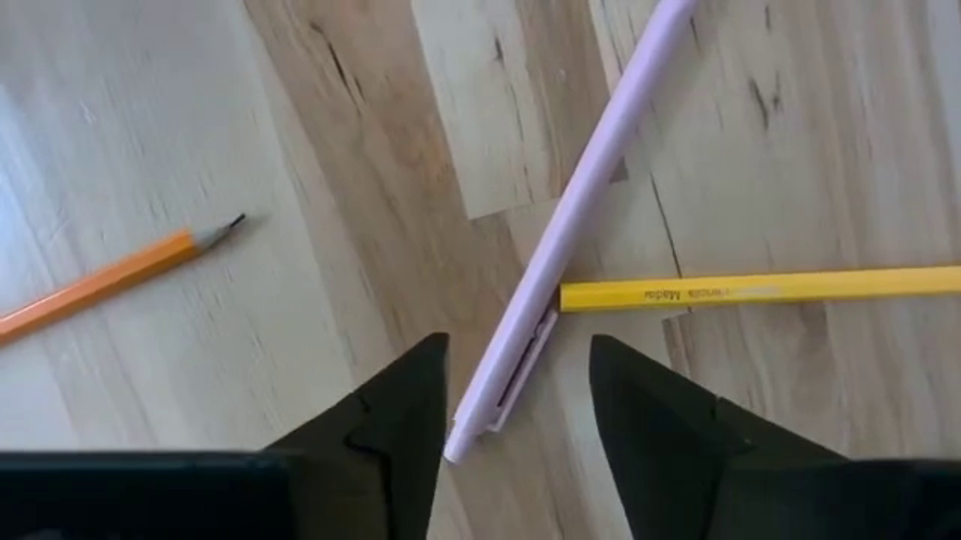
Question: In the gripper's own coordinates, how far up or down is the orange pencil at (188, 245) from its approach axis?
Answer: Just 1.7 centimetres up.

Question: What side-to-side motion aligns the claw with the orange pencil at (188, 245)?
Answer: Around 9.3 centimetres left.

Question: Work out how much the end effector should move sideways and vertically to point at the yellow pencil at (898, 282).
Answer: Move the gripper 10.0 centimetres right and 1.0 centimetres up.

